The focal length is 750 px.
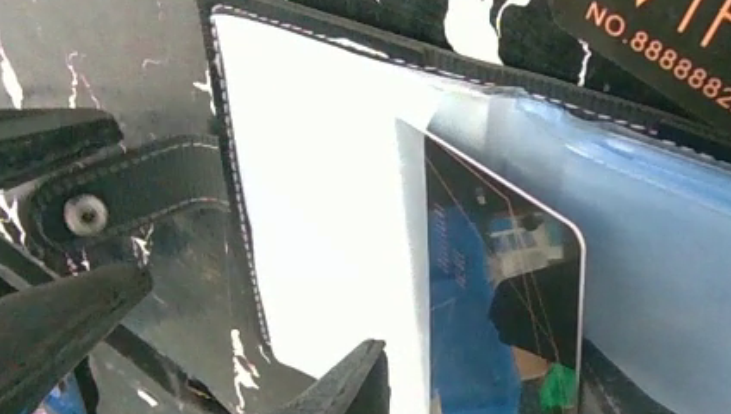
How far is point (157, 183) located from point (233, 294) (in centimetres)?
4.9

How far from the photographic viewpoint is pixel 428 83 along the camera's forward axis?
0.452ft

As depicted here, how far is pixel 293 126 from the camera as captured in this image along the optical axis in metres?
0.167

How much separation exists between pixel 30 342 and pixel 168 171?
52mm

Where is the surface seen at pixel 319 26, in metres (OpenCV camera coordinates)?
(-0.008, -0.035, 0.152)

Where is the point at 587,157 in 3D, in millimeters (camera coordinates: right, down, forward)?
(36, -8, 119)

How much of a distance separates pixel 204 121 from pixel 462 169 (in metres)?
0.090

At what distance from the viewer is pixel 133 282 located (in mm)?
195

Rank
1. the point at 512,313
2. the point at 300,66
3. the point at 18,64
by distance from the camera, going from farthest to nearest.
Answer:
the point at 18,64, the point at 300,66, the point at 512,313

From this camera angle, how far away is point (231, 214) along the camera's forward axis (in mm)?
205

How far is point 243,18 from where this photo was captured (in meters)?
0.165

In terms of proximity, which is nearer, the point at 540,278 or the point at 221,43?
the point at 540,278

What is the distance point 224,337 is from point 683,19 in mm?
195

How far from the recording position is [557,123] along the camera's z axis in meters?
0.122

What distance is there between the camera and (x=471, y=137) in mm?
133

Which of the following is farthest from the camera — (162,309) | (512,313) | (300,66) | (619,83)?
(162,309)

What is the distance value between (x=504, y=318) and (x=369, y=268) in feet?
0.138

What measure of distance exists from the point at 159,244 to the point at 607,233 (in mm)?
164

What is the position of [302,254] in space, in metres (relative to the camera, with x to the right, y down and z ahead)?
(-0.015, 0.012, 0.187)

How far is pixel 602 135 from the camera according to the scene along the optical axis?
0.384ft

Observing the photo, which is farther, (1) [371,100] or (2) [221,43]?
(2) [221,43]

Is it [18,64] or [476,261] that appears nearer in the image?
[476,261]

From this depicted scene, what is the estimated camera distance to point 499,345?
5.62 inches
